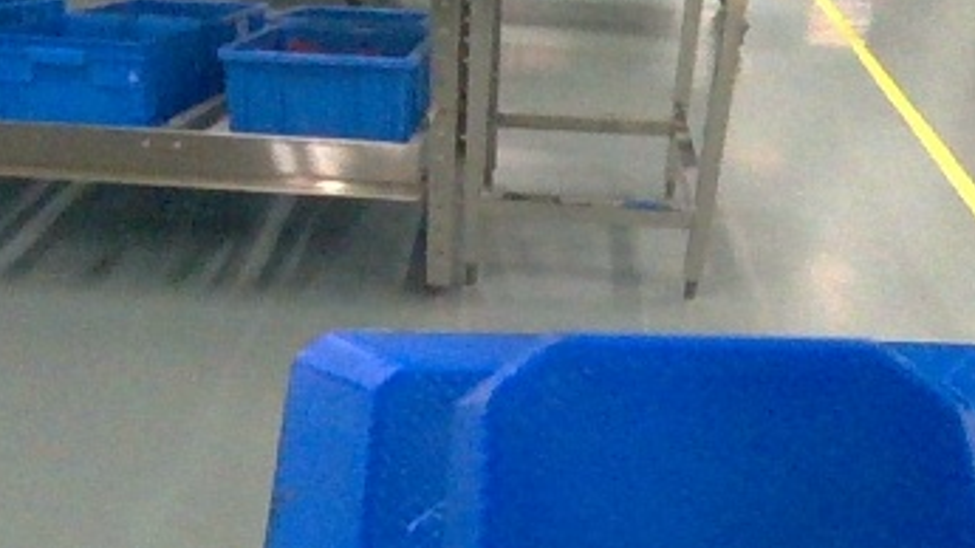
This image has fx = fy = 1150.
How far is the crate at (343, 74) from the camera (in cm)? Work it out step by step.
Physical span ≈ 35.3 cm
Edge pixels: (227, 74), (425, 74)
Apparent span = 425 − 227 = 198 px
Distance from the camera = focal length × physical span ÷ apparent span = 1150 × 35.3 ÷ 198 = 205.0 cm
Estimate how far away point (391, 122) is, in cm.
207.5
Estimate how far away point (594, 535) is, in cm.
6.3
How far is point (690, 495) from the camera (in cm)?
6.5
